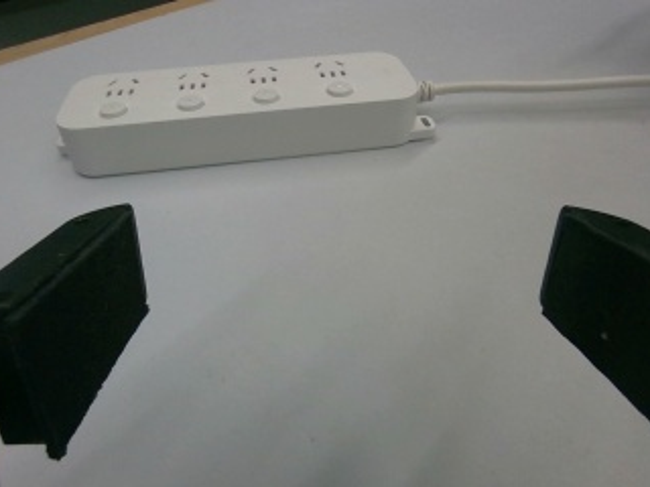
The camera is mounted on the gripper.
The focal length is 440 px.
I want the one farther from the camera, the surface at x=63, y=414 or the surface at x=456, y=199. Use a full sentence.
Of the surface at x=63, y=414 and the surface at x=456, y=199, the more distant from the viewpoint is the surface at x=456, y=199.
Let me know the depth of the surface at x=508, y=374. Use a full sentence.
The surface at x=508, y=374 sits 159 millimeters from the camera.
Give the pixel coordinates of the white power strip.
x=242, y=110
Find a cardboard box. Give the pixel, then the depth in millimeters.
I don't see a cardboard box.
